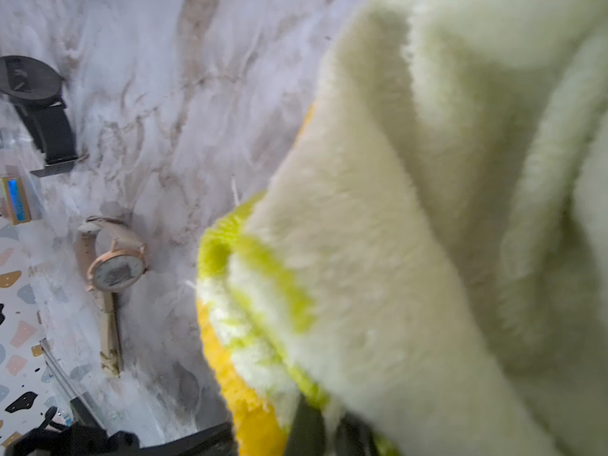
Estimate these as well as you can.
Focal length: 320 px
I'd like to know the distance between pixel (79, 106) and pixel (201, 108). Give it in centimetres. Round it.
16 cm
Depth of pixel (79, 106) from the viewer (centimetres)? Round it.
25 cm
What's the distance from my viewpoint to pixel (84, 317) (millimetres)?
391 mm
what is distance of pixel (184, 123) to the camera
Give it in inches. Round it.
6 in
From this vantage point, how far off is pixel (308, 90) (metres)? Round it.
0.10 m
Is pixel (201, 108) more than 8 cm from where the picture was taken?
yes
